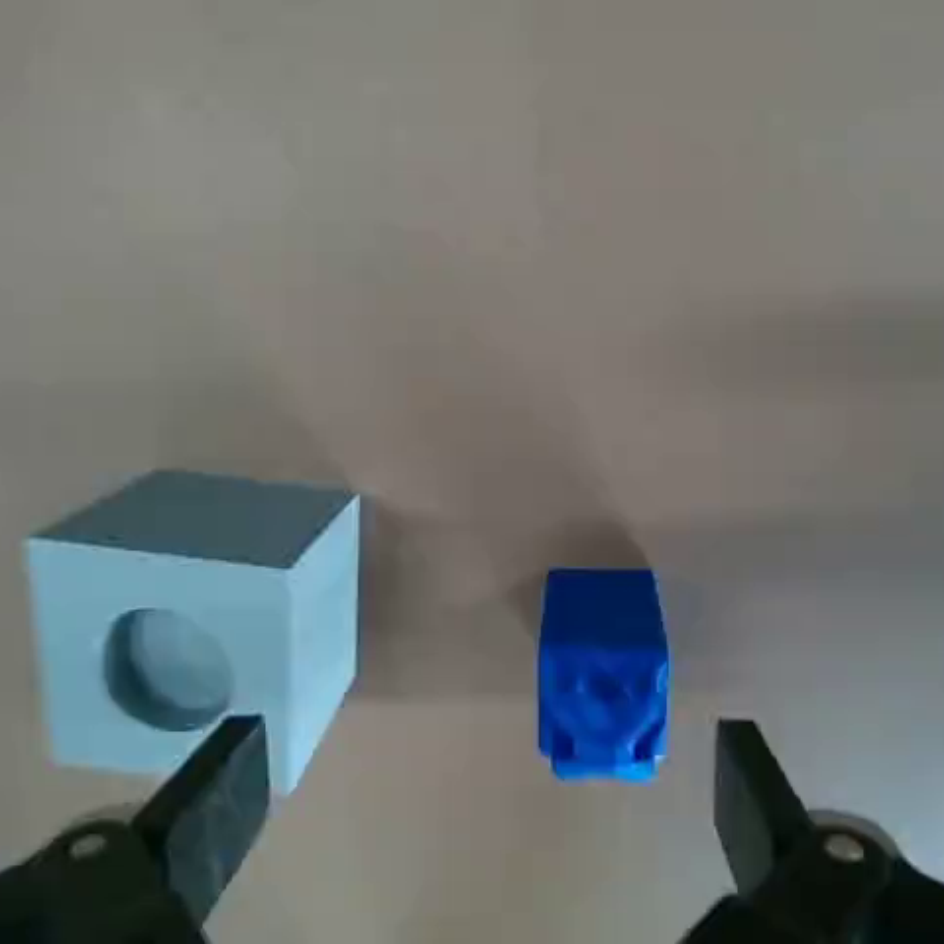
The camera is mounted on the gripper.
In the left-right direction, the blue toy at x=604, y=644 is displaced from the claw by 30 mm to the right.
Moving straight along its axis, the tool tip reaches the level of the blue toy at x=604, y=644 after 102 mm.
